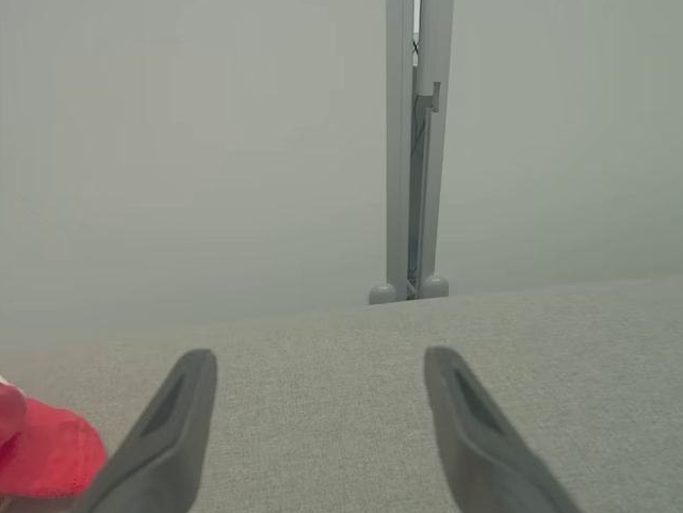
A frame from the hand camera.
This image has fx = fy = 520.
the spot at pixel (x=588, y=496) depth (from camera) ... 9.9 inches
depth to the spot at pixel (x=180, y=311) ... 29.1 inches
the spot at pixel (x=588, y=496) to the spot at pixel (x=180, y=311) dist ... 23.8 inches
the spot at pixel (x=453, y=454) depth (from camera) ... 3.3 inches
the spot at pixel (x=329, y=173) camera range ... 26.9 inches
